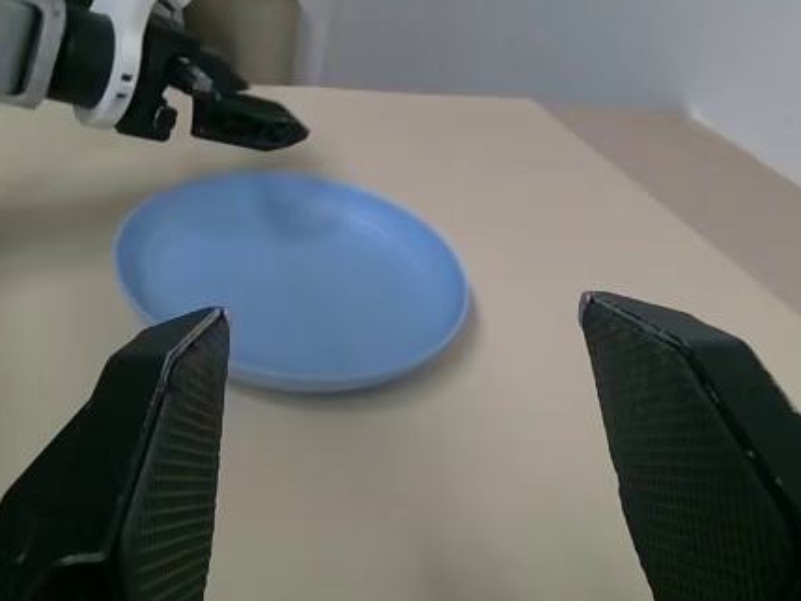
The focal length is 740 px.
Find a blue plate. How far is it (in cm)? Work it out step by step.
Position in the image: (342, 292)
Edges: (120, 281), (465, 281)
Size in the image = 465 − 120 = 345 px
Physical size ≈ 18.6 cm
Distance = focal length × physical size ÷ size in the image = 740 × 18.6 ÷ 345 = 39.9 cm
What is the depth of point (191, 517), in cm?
7.7
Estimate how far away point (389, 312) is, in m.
0.403
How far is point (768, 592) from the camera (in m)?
0.061
